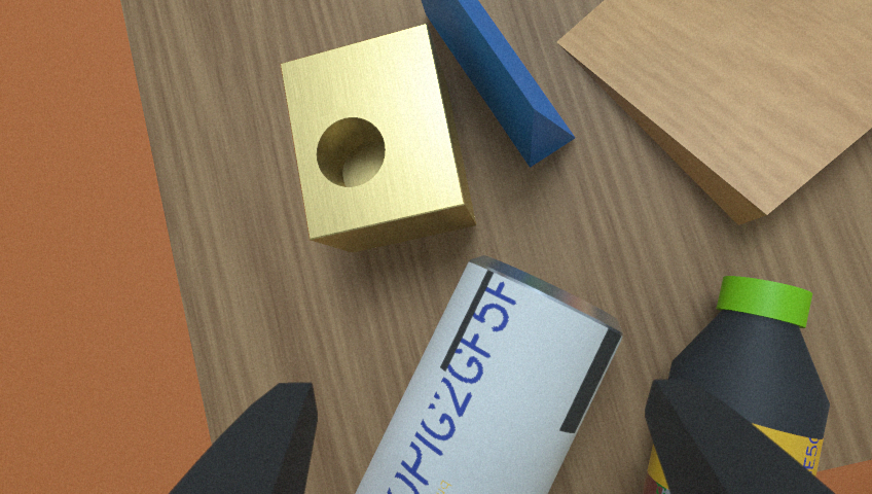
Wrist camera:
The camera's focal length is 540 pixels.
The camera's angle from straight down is 11°.
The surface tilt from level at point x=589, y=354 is 41°.
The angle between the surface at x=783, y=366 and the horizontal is 29°.
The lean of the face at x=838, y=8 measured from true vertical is 77°.
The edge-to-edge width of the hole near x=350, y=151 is 28 millimeters.
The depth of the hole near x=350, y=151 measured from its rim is 32 millimeters.
